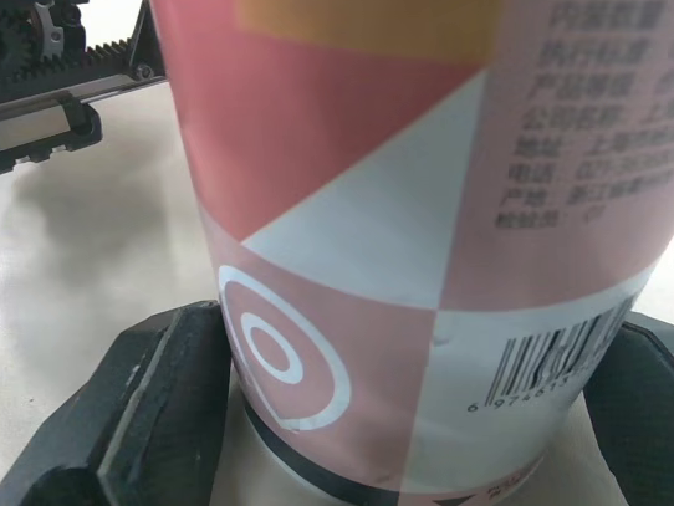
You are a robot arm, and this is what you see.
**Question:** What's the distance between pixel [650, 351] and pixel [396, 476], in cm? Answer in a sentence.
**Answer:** The Euclidean distance from pixel [650, 351] to pixel [396, 476] measures 4.1 cm.

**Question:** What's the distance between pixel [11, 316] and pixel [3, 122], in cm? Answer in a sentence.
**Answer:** The Euclidean distance from pixel [11, 316] to pixel [3, 122] measures 4.7 cm.

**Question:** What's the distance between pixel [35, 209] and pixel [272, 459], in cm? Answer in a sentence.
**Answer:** The Euclidean distance from pixel [35, 209] to pixel [272, 459] measures 10.7 cm.

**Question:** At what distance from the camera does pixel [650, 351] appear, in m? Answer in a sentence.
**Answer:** The camera is separated from pixel [650, 351] by 0.068 m.

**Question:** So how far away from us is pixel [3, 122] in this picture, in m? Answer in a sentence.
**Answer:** Along the camera's viewing axis, pixel [3, 122] is 0.120 m out.

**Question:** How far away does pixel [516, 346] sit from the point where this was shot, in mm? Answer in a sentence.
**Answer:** The z-distance from the camera to pixel [516, 346] is 54 mm.

